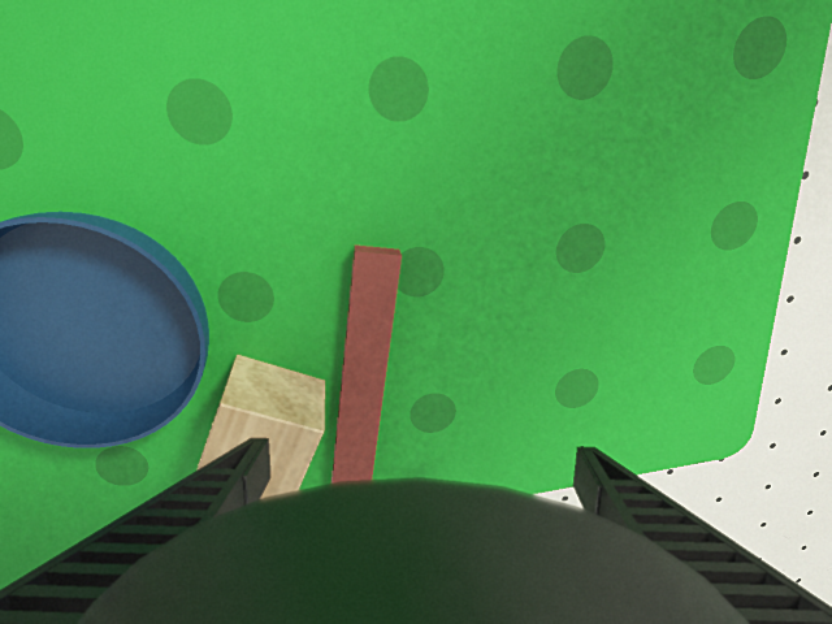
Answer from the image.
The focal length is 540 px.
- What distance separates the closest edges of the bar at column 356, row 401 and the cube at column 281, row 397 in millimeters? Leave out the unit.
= 5
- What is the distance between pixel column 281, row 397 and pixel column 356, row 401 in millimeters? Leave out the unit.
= 24
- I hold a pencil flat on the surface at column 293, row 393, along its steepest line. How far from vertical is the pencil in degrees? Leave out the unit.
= 0
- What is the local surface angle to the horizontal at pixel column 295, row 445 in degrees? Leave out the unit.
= 0
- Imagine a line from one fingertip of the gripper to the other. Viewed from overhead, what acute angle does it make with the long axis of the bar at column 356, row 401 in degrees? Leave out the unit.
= 83
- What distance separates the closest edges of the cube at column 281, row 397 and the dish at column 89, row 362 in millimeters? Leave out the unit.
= 6
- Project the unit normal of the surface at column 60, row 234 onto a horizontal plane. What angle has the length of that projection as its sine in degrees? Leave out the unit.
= 0
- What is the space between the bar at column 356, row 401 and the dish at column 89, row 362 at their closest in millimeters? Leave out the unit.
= 36
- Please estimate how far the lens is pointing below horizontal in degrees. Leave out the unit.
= 65
